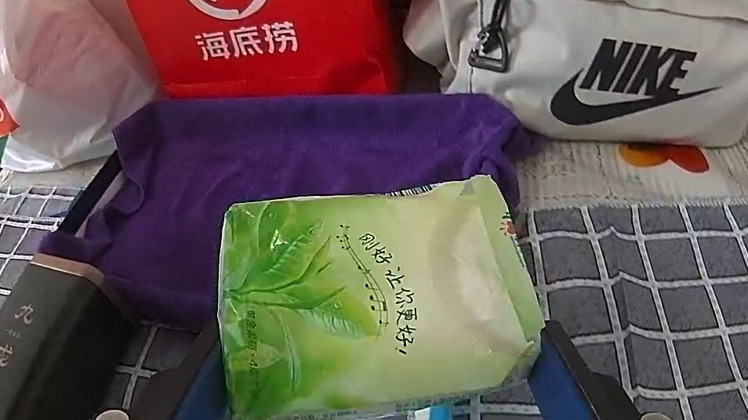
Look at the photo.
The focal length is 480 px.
Prompt: Compared with panning right, does panning the camera left carry more or less chance of the purple towel at (194, 157) blocking the middle of the view?
Response: more

Prompt: If the photo were rotated 180 degrees, would the grey Nike pouch be to the left or right of the green tissue pack?
Response: left

Prompt: Which of the image's two halves, right or left, should you print if you want the grey Nike pouch in the print?
Response: right

Prompt: Suppose the photo is turned upside down. Does the grey Nike pouch end up nearer the top than the green tissue pack?
Response: no

Prompt: Which way should I slide the crop box to centre the purple towel at (194, 157), right or left?
Response: left

